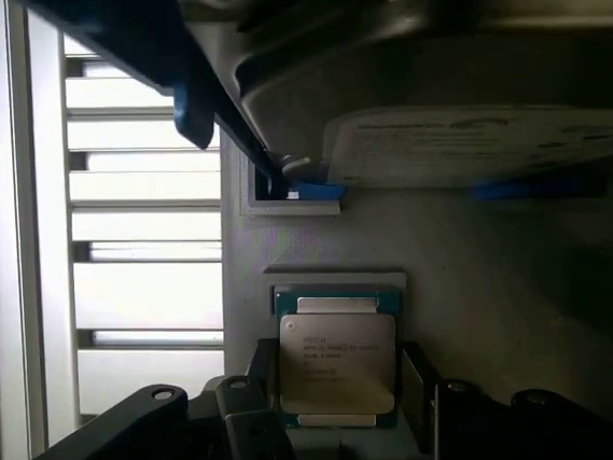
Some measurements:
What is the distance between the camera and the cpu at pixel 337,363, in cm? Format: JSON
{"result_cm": 14.3}
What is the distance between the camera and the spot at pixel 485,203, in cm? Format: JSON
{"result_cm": 17.6}
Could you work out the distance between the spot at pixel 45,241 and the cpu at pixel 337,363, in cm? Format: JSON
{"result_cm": 14.1}
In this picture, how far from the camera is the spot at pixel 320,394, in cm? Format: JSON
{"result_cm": 14.2}
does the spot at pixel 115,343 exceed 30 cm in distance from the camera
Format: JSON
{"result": false}
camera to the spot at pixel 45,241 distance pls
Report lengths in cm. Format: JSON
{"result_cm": 18.8}
